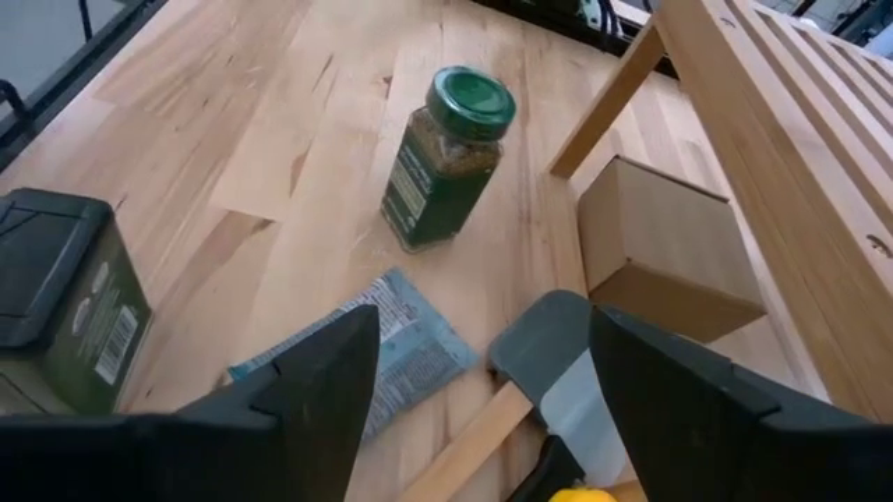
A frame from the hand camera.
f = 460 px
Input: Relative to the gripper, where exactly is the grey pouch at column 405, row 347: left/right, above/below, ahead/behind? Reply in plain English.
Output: 3 centimetres to the left, 7 centimetres down and 10 centimetres forward in the gripper frame.
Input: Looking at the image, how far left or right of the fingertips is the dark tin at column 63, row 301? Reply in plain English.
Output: For the dark tin at column 63, row 301: 13 centimetres to the left.
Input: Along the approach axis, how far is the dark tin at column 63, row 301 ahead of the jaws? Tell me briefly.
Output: 3 centimetres ahead.
